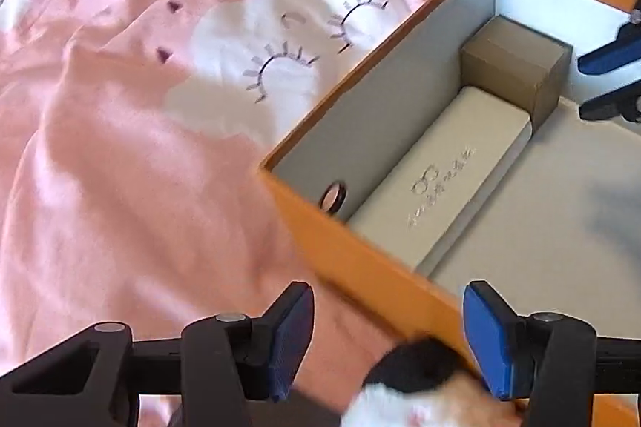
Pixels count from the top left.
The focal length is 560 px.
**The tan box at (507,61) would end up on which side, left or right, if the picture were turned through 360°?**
Right.

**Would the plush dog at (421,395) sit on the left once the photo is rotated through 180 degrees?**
Yes.

